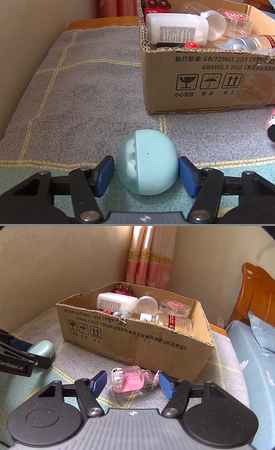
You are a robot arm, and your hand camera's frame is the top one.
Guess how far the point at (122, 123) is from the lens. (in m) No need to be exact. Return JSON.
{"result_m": 0.19}
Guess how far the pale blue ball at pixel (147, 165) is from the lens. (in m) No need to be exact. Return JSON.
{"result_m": 0.13}
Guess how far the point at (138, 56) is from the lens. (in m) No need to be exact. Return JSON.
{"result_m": 0.27}
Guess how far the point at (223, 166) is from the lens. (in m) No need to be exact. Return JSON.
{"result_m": 0.16}
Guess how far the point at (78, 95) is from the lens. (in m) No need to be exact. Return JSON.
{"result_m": 0.22}
